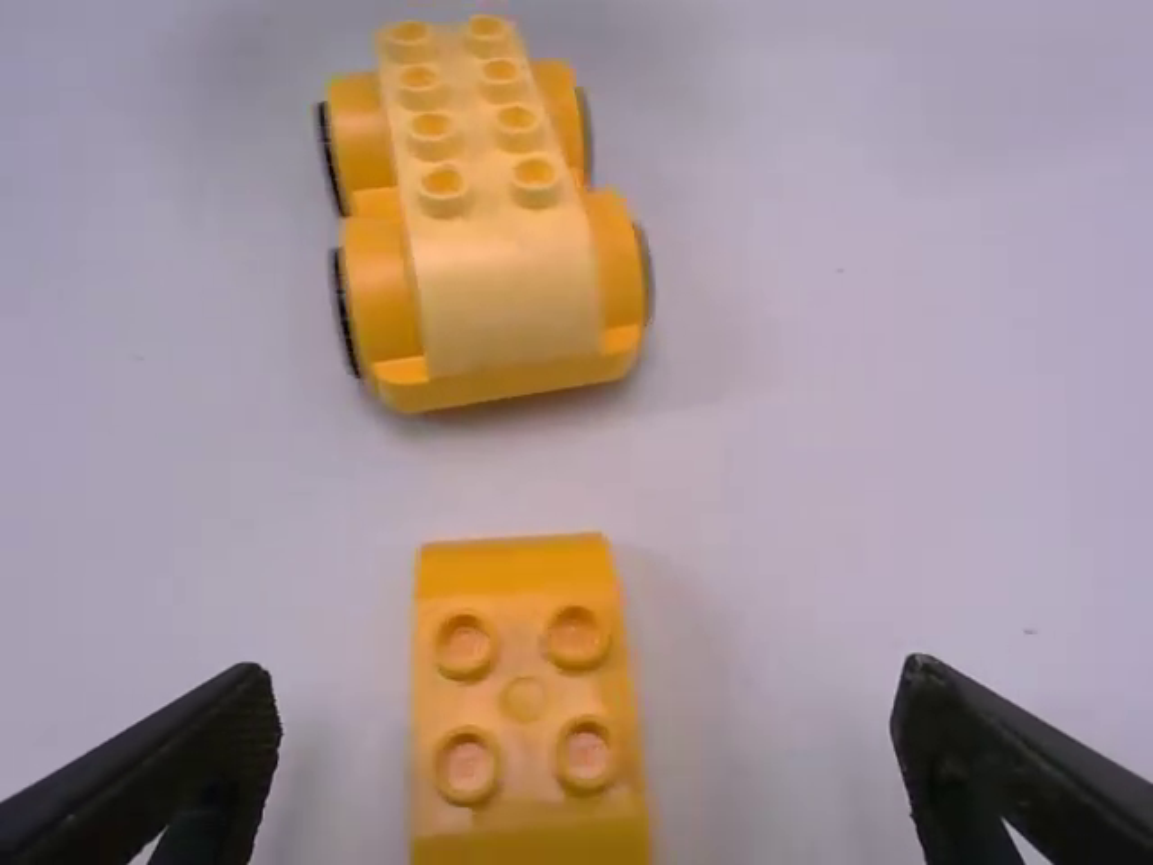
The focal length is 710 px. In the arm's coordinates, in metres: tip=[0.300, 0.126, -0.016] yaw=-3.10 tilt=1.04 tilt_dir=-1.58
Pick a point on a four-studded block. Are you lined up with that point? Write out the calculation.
Four-studded block: pixel (526, 705)
Going straight down, the gripper lands at: (582, 704)
Gap right in the picture ≈ -0.008 m
Gap up in the picture ≈ -0.001 m
Picture right, in the arm's axes = (cos(yaw), sin(yaw)) = (cos(-3.10), sin(-3.10)) = (-0.999, -0.042)
Picture up, in the arm's axes = (-sin(yaw), cos(yaw)) = (0.042, -0.999)
Move = gap right × picture right + gap up × picture up = -0.008 × (-0.999, -0.042) + (-0.001) × (0.042, -0.999) = (0.008, 0.001) m
Target = tip + move = (0.300, 0.126) + (0.008, 0.001) = (0.308, 0.127) m
Distance to move = √(0.008² + 0.001²) = 0.008 m
Lined up (within 0.02 m)? 0.008 < 0.02, so yes
